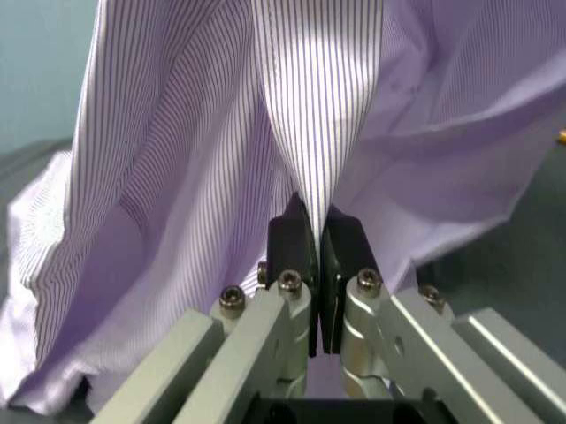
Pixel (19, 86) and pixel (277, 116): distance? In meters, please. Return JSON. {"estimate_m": 0.800}
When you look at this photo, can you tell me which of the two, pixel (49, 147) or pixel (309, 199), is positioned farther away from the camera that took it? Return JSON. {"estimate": "pixel (49, 147)"}
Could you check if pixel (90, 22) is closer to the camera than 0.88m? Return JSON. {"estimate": true}
